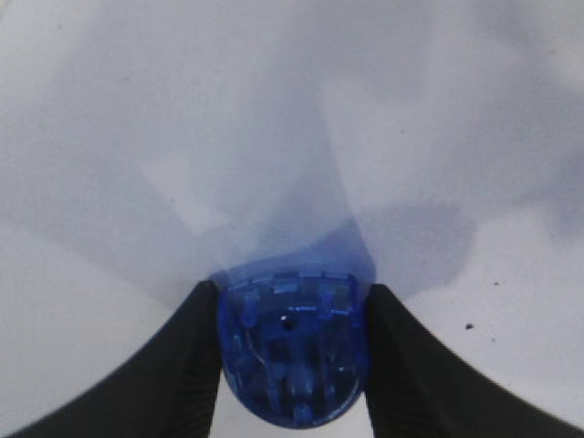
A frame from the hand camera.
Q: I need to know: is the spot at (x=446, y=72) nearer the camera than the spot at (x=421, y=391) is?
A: no
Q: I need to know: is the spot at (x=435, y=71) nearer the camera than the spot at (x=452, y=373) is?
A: no
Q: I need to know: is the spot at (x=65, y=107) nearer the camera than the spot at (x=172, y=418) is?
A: no
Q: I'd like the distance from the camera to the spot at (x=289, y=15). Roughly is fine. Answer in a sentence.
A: That's 94 mm.
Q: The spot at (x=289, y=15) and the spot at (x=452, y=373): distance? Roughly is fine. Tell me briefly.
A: approx 76 mm
